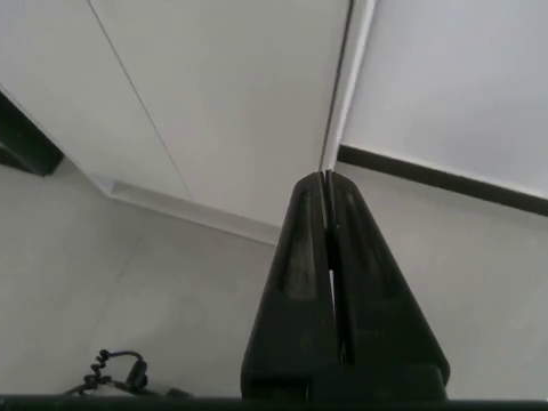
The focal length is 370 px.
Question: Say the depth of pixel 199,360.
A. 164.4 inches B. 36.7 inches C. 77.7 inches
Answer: B

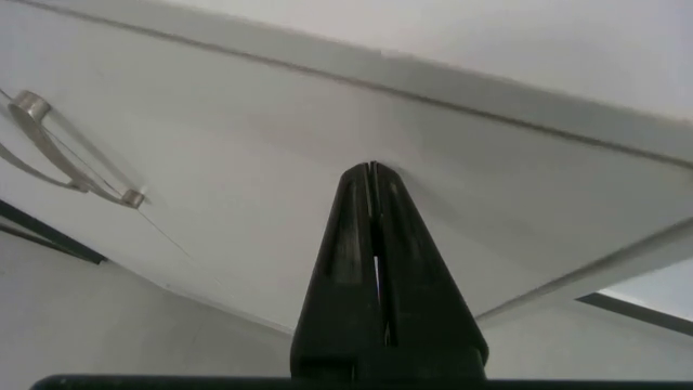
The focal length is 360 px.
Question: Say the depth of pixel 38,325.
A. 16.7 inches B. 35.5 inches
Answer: B

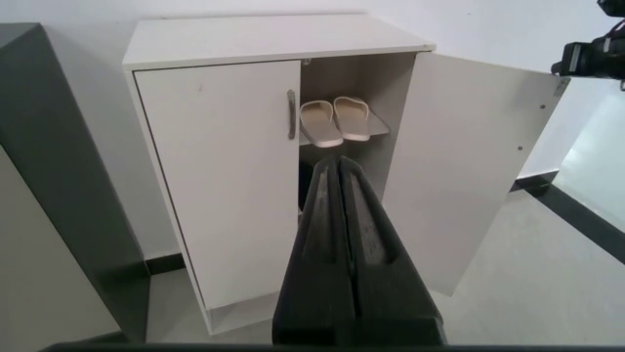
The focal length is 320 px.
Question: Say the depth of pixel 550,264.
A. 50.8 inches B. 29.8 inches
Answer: A

